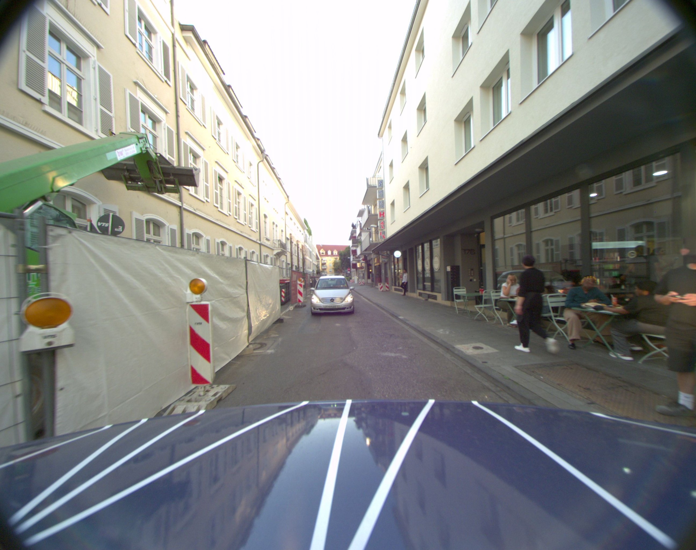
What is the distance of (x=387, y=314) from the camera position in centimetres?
1025

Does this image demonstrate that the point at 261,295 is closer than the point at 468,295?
Yes

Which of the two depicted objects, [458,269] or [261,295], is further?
[458,269]

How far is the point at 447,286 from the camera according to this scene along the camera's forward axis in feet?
35.6

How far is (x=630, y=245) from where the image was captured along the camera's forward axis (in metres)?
7.54

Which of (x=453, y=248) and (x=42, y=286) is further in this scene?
(x=453, y=248)

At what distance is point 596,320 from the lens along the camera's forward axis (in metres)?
3.95

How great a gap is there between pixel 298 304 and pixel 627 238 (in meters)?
14.7

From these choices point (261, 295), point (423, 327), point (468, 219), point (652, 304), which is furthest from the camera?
point (468, 219)

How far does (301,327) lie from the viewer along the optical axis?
8.11 m

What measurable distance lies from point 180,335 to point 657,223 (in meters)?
20.5

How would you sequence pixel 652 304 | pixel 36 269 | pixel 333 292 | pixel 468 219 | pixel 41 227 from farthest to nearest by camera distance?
1. pixel 333 292
2. pixel 468 219
3. pixel 41 227
4. pixel 652 304
5. pixel 36 269

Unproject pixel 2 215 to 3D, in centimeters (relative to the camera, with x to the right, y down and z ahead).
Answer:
(-388, -69, 273)

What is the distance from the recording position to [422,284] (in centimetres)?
1354

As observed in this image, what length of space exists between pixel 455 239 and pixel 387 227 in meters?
10.8

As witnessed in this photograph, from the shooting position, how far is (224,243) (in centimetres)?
1522

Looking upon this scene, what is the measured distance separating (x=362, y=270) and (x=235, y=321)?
130ft

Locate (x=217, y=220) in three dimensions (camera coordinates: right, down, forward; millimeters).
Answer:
(-7665, -3333, 14219)

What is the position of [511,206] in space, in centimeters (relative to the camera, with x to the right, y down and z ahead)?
(434, -192, 657)

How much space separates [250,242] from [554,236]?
18.9 m

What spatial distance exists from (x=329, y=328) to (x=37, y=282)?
6.60m

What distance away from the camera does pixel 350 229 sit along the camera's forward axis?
1897 inches

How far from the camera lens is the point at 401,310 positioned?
10807mm
